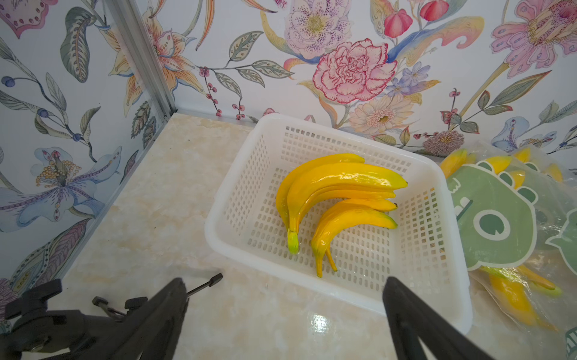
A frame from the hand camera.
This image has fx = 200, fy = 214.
- Before grasping the white basket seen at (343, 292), what lateral and vertical alignment move is needed (cm)?
- Right 6.9 cm, down 13.9 cm
- how far ahead of the gripper tips is the white basket along its axis
(Unit: cm)
- Approximately 9.3 cm
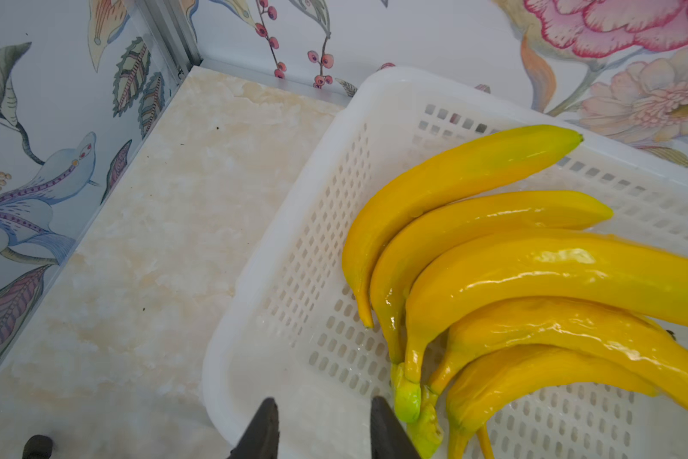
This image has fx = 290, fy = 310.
- Before grasping the white basket seen at (322, 150), what lateral and vertical alignment move is needed (cm)?
- Left 0.2 cm, up 5.6 cm
- how far ahead of the gripper tips is the white basket seen at (322, 150) along its axis
(Unit: cm)
- Approximately 14.2 cm
